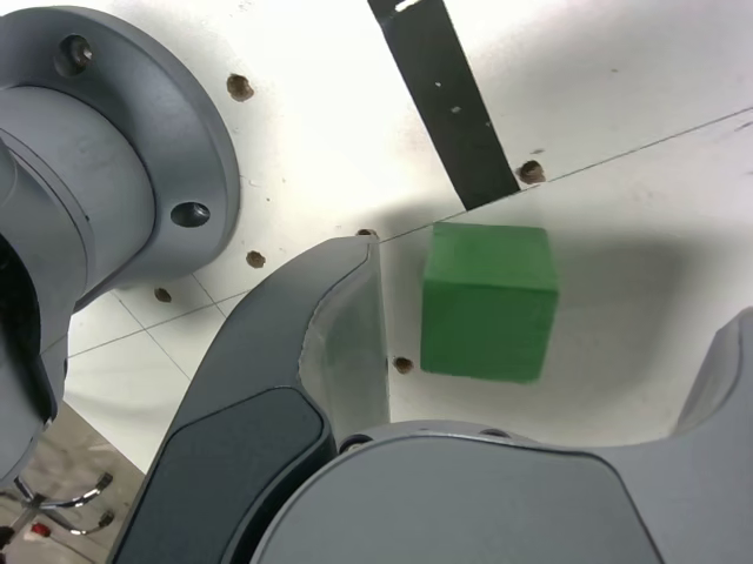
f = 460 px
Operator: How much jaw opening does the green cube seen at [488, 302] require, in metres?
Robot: Around 0.040 metres, I'd say.
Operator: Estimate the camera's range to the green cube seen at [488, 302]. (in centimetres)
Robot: Its depth is about 13.8 centimetres.
